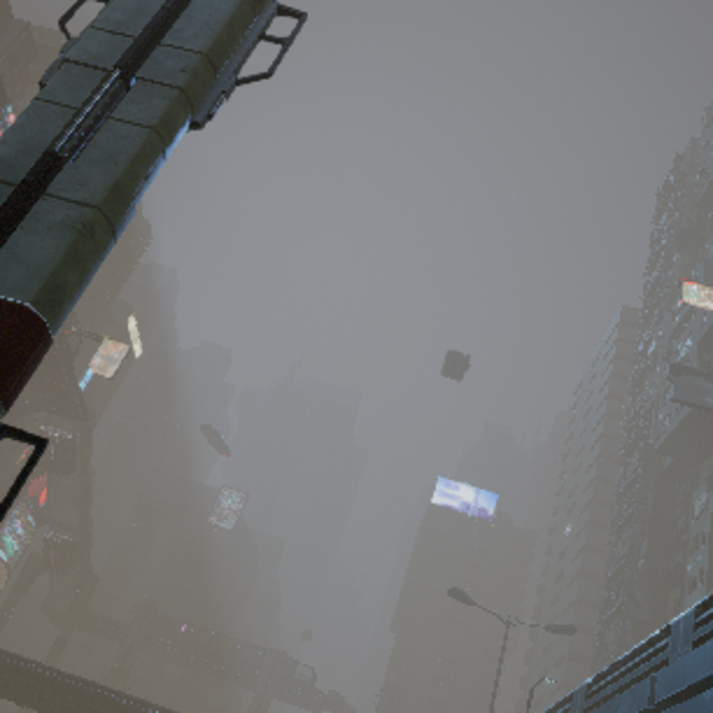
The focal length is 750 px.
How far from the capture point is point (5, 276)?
8.78m

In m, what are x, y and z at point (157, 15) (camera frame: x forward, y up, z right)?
(12.20, 5.11, -3.12)

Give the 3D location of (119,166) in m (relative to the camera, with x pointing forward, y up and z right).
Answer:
(10.25, 2.44, -3.20)

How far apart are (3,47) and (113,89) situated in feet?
214

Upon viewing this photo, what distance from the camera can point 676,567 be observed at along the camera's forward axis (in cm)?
5323

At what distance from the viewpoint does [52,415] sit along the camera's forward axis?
73450 mm

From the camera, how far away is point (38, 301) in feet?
28.4

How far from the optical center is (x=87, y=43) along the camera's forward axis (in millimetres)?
11831

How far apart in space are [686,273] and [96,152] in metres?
75.7

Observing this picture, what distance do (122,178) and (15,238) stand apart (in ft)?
5.59

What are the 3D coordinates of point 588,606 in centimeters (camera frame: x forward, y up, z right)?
(7486, -2597, 2348)

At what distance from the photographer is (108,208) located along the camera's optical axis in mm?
9799

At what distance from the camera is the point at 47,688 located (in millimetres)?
36991

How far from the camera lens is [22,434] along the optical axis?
7.82 meters

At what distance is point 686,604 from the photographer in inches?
1933

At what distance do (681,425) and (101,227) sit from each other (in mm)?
51923

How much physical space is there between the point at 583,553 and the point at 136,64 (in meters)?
75.2
